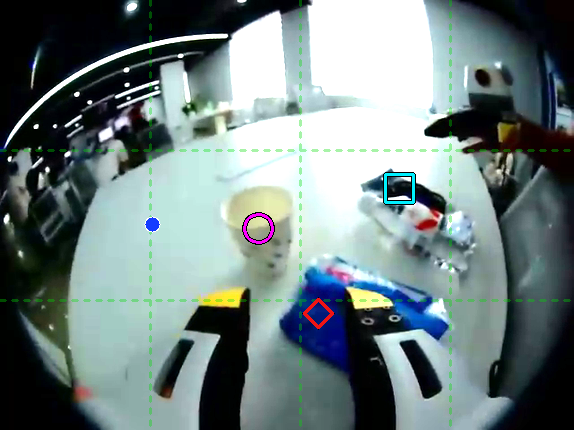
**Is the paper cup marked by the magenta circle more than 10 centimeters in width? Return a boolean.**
false

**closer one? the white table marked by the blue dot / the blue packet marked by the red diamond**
The closer one is the blue packet.

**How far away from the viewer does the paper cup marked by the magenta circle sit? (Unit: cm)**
The paper cup marked by the magenta circle sits about 15.3 centimeters away.

